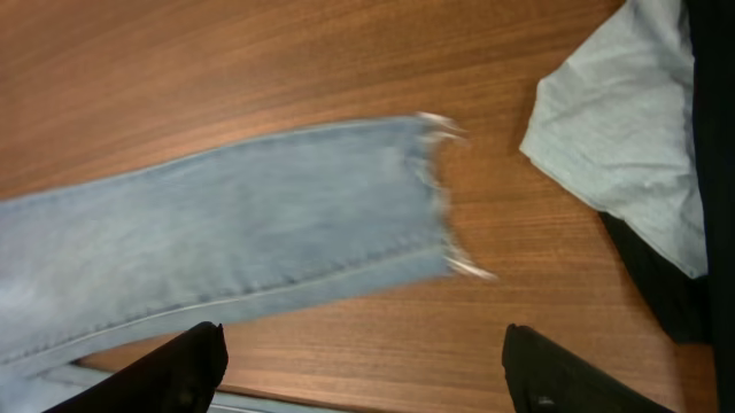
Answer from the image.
What's the lateral misalignment of the pale grey garment seen at 626,126 relative to the jaws? Give it in inches. Answer: 6.2 in right to line up with the pale grey garment seen at 626,126.
What's the remaining forward stroke to the pale grey garment seen at 626,126? Give it in inches. Answer: 6.0 in along the approach axis.
